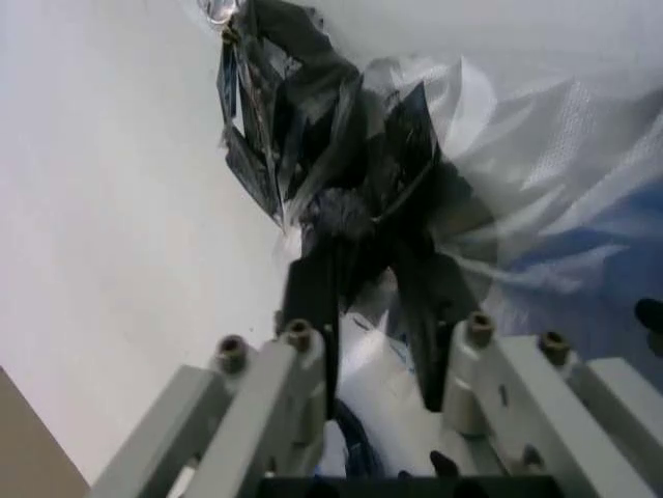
**Question:** Of the spot at (255, 34) and the spot at (147, 23), which sits deeper in the scene?
A) the spot at (255, 34)
B) the spot at (147, 23)
**Answer:** B

**Question:** The spot at (151, 275) — depth?
A) 270 mm
B) 127 mm
**Answer:** A

**Question:** How much farther from the viewer is the spot at (229, 116) than the spot at (605, 45)?
A) 39 mm
B) 160 mm
C) 80 mm
**Answer:** A

